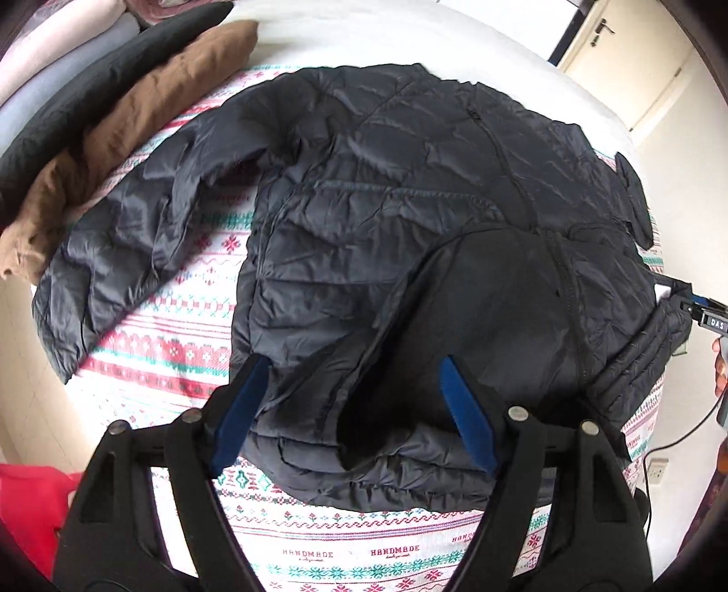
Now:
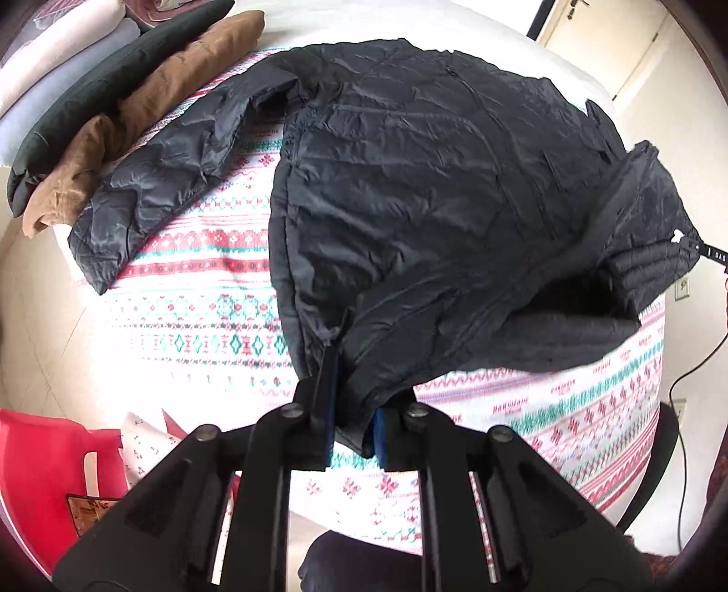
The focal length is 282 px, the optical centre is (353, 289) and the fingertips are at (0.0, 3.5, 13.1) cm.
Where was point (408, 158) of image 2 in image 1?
[406, 272]
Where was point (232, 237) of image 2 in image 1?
[188, 352]
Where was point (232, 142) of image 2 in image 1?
[186, 227]
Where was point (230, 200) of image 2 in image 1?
[187, 299]
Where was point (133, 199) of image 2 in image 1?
[86, 282]
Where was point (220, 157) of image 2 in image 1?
[172, 249]
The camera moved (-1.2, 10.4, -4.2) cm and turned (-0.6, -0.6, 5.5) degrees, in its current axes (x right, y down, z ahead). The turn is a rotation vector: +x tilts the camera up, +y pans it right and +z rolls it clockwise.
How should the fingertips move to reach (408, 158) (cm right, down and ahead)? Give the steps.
Match in image 1: (406, 272)
Lens distortion: too large to triangulate
Depth ≈ 24.3 cm
Right of the camera ≈ 5.2 cm
Down from the camera ≈ -12.3 cm
Offset = (right, down, depth) - fingertips = (5.2, -12.3, 24.3) - (0.0, 3.5, 13.1) = (5.2, -15.8, 11.2) cm
Is that point where the fingertips would close? no
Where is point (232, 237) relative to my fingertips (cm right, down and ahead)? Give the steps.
Match in image 1: (188, 352)
Lens distortion: too large to triangulate
Depth ≈ 22.9 cm
Right of the camera ≈ -10.7 cm
Down from the camera ≈ -4.5 cm
Offset = (right, down, depth) - fingertips = (-10.7, -4.5, 22.9) - (0.0, 3.5, 13.1) = (-10.7, -8.0, 9.8) cm
Is that point where the fingertips would close? no
